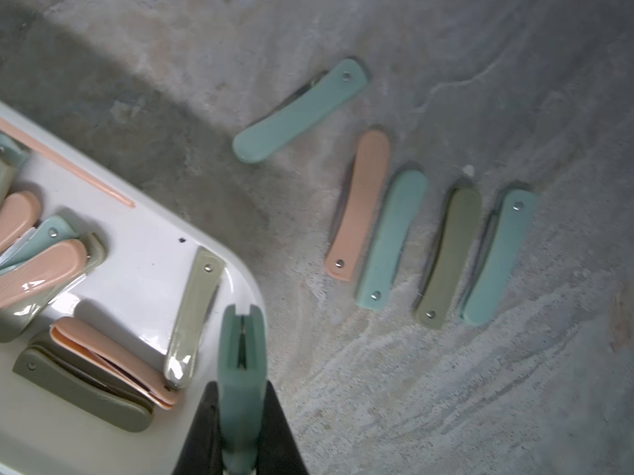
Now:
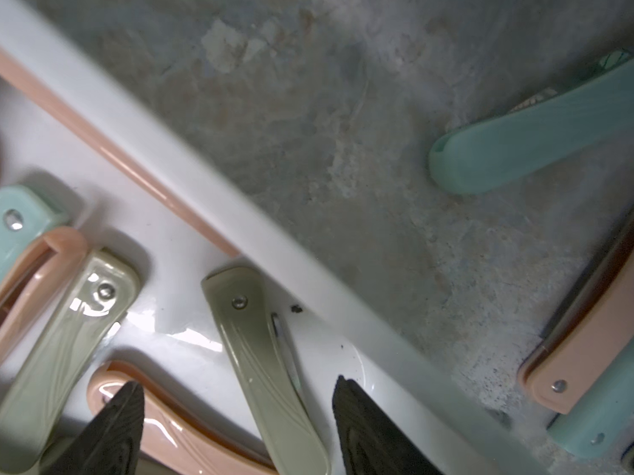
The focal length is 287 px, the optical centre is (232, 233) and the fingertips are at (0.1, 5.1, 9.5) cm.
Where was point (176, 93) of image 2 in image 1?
[101, 136]
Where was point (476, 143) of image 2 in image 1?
[249, 136]
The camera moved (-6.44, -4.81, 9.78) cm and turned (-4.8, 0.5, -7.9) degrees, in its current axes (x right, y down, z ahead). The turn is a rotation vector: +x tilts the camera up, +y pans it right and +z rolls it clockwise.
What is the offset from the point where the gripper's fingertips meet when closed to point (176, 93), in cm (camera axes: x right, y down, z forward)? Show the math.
In image 1: (101, 136)
Lens distortion: small
With the camera's turn undone = (101, 136) rotated by (4.8, -0.5, 7.9) degrees = (110, 90)
Parallax in x = 110 - 176 = -66 px
Pixels from centre = 110 - 232 = -122 px
Depth = (focal length · move right - pixels from centre · move ahead) / parallax = (287 · (-6.44) - (-122) · 9.78) / (-66) = (-1848.28 - (-1193.16)) / (-66) = -655.12 / (-66) = 9.9 cm
Right of the camera ≈ -2.0 cm
Down from the camera ≈ -4.6 cm
From the fingertips = (right, down, depth) - fingertips = (-2.0, -4.6, 9.9) - (0.1, 5.1, 9.5) = (-2.1, -9.7, 0.4) cm
Is that point where the fingertips would close? no
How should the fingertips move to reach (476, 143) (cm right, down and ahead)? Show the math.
In image 1: (249, 136)
Lens distortion: small
With the camera's turn undone = (249, 136) rotated by (4.8, -0.5, 7.9) degrees = (262, 112)
Parallax in x = 262 - 476 = -214 px
Pixels from centre = 262 - 232 = 30 px
Depth = (focal length · move right - pixels from centre · move ahead) / parallax = (287 · (-6.44) - 30 · 9.78) / (-214) = (-1848.28 - 293.4) / (-214) = -2141.68 / (-214) = 10.0 cm
Right of the camera ≈ 8.5 cm
Down from the camera ≈ -2.9 cm
From the fingertips = (right, down, depth) - fingertips = (8.5, -2.9, 10.0) - (0.1, 5.1, 9.5) = (8.4, -8.0, 0.5) cm
Is that point where the fingertips would close? no
